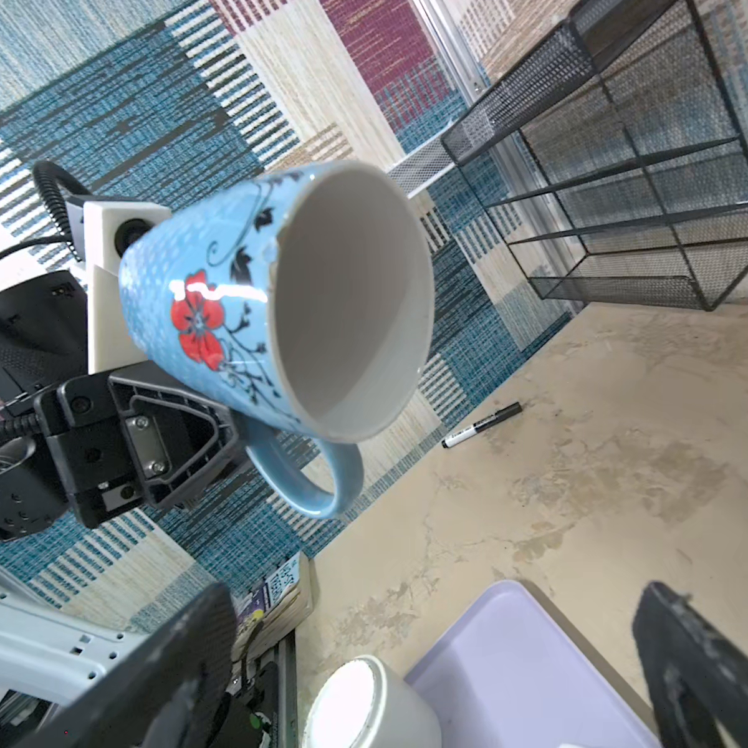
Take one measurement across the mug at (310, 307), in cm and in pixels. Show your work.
Physical size ≈ 8.8 cm
Edge pixels: (215, 399), (411, 211)
Size in pixels = sqrt((411 - 215)^2 + (399 - 211)^2) = 272 px
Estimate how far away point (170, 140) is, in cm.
60.9
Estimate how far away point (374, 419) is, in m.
0.147
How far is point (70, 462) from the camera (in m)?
0.195
